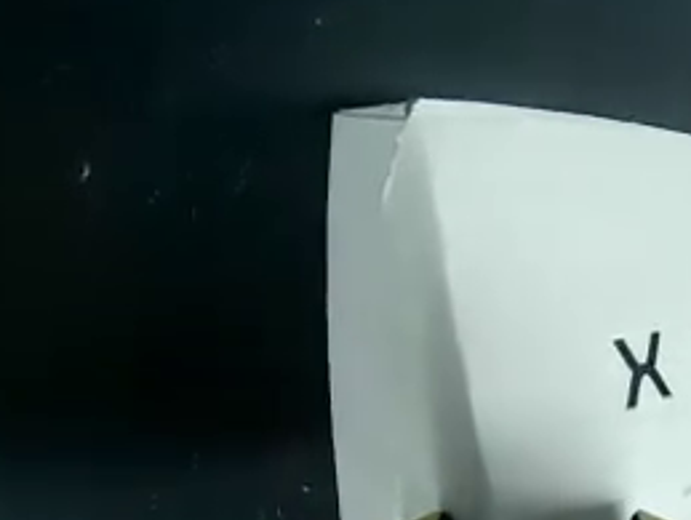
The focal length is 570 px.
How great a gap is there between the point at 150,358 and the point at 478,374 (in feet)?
0.279

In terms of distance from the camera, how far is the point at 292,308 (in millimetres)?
147

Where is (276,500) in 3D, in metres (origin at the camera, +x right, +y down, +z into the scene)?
(-0.025, 0.070, 0.159)

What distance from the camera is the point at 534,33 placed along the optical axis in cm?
14.9

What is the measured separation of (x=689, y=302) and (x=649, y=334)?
0.058 feet

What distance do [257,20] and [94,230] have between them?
6.0 centimetres

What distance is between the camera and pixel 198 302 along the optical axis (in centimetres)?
13.8

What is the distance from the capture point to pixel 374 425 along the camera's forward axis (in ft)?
0.426

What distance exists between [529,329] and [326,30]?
3.40 inches

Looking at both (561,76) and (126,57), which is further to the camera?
(561,76)

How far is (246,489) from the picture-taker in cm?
15.5

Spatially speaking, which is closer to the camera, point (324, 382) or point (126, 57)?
point (126, 57)

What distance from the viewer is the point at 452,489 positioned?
103 millimetres

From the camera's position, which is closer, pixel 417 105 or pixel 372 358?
pixel 417 105

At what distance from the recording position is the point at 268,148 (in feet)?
0.444

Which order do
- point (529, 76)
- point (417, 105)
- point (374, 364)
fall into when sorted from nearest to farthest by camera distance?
1. point (417, 105)
2. point (374, 364)
3. point (529, 76)

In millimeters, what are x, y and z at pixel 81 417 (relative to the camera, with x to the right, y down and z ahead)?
(-73, 37, 133)

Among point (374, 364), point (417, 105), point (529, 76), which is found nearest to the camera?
point (417, 105)

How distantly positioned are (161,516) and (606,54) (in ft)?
0.642

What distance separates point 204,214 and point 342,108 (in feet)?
0.139

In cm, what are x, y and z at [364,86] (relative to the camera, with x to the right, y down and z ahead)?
(0.3, -4.4, 13.9)

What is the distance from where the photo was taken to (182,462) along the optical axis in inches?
5.76

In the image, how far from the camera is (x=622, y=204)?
0.376ft
